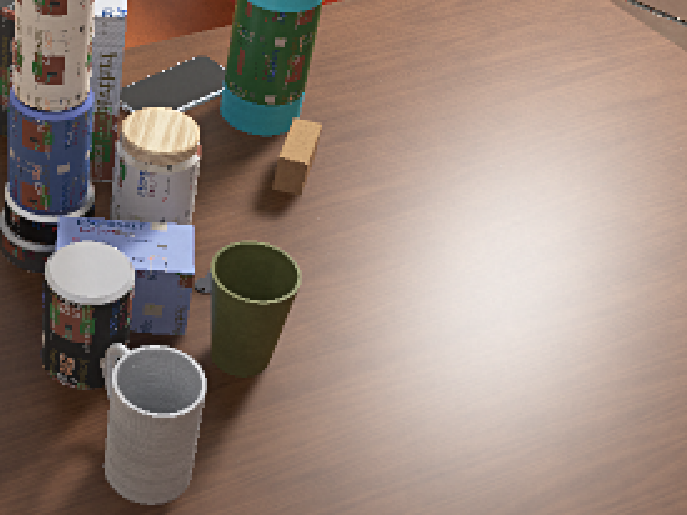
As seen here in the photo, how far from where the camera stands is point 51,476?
0.93 metres

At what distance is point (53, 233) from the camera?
1.06 m

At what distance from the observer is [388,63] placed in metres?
1.47

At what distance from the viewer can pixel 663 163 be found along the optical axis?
1.40 metres

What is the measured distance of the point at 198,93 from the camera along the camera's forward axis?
52.74 inches

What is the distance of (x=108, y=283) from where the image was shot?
945mm
